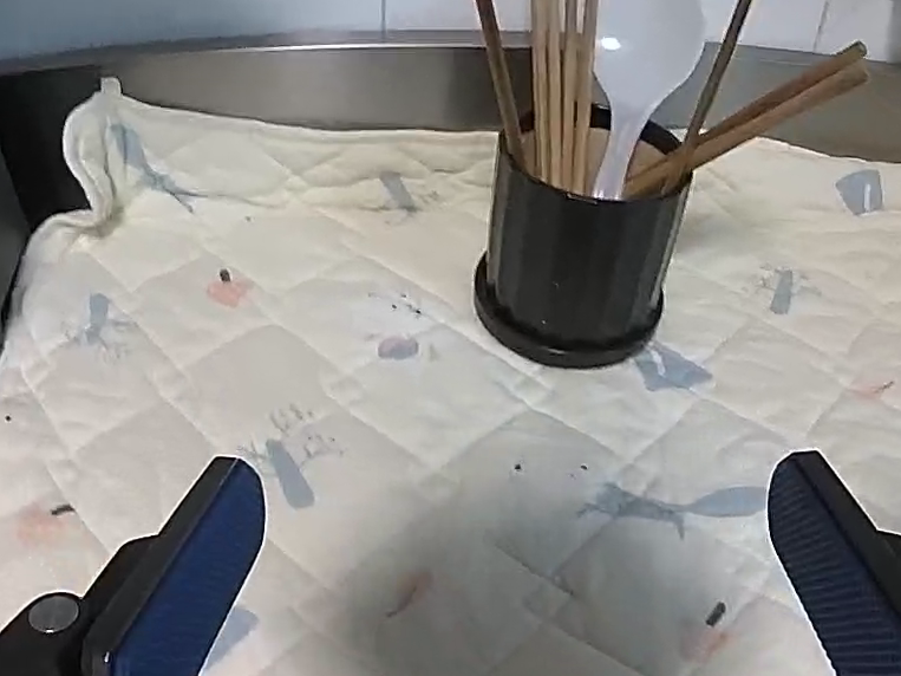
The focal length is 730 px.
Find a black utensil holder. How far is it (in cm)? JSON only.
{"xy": [572, 274], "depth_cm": 36.7}
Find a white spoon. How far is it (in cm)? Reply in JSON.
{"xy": [651, 28], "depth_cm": 40.2}
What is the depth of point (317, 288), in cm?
43.1
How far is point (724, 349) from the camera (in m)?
0.425
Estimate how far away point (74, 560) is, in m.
0.271
